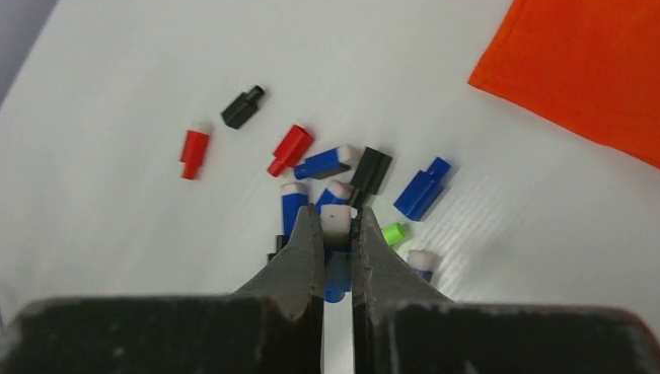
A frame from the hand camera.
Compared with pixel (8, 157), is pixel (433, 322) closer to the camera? yes
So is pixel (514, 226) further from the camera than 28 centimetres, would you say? no
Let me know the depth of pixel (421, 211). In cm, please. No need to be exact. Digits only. 22
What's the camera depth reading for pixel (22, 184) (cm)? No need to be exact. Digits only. 47
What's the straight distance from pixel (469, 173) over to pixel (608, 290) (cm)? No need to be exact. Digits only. 8
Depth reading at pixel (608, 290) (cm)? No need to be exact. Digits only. 17
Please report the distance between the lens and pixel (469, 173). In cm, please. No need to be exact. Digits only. 21
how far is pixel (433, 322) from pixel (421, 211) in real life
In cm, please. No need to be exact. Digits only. 19
